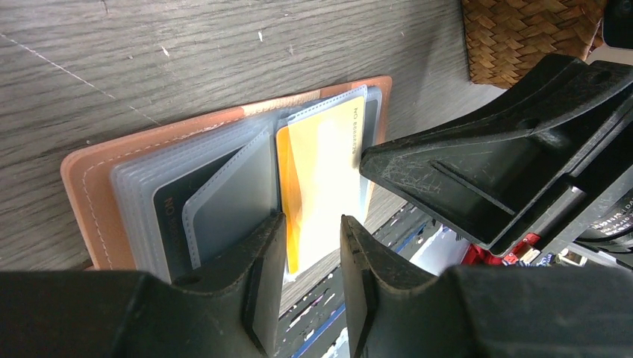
After a pan to centre the woven basket at (519, 30) that goes twice as far as needed, on which side of centre does the woven basket at (519, 30) end up, right or left?
Left

If you covered the half of the photo that doesn't show the thin credit card at (175, 193), which half would stay visible, left or right?
Left

If the goal is to get the woven basket at (519, 30) nearer the photo's vertical midline, should I tap its left or right side?
Right

